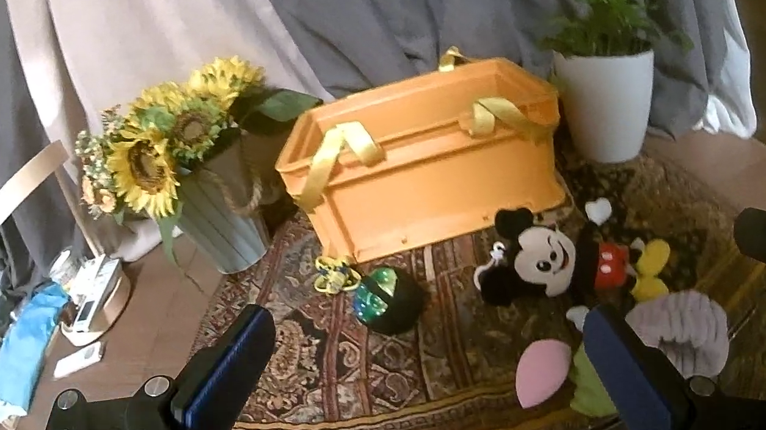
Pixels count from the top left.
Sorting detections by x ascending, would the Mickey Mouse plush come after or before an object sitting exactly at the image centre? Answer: after
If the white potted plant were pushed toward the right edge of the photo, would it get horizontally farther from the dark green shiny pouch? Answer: yes
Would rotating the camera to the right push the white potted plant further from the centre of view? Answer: no
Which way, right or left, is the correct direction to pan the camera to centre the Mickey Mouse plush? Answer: right
